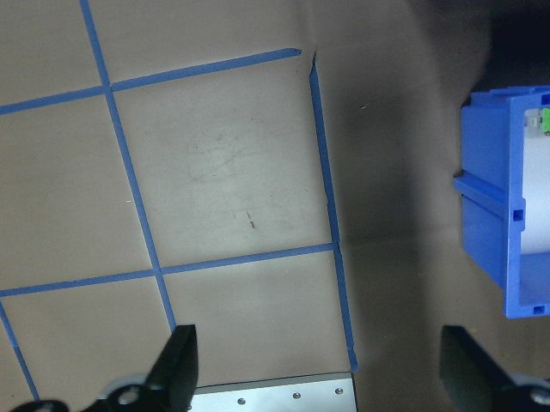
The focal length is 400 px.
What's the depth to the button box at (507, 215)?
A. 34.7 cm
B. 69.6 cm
A.
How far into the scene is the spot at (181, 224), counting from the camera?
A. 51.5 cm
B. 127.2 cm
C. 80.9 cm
A.
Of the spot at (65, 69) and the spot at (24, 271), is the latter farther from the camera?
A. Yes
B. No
A.
